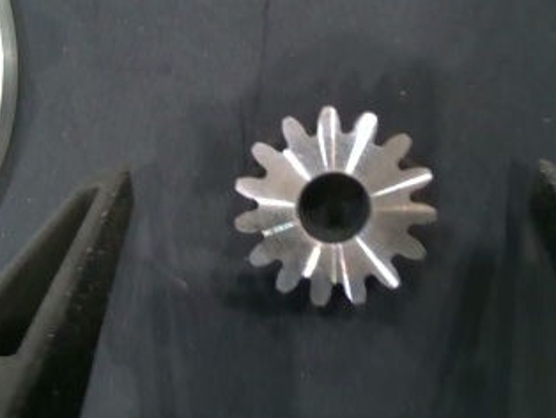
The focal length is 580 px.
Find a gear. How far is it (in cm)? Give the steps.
Pixel: (335, 213)
Edge pixels: (335, 110), (335, 284)
Apparent size = 284 − 110 = 174 px
Actual size ≈ 3.7 cm
Distance = focal length × actual size / apparent size = 580 × 3.7 / 174 = 12.3 cm
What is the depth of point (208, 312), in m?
0.152
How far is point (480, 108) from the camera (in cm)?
13.8
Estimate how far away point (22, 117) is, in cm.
14.8
